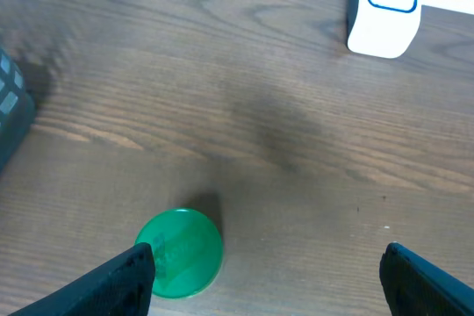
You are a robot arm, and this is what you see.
the green disc near column 180, row 233 left-right offset: left by 6.3 cm
end effector to the green disc near column 180, row 233 axial: 9.6 cm
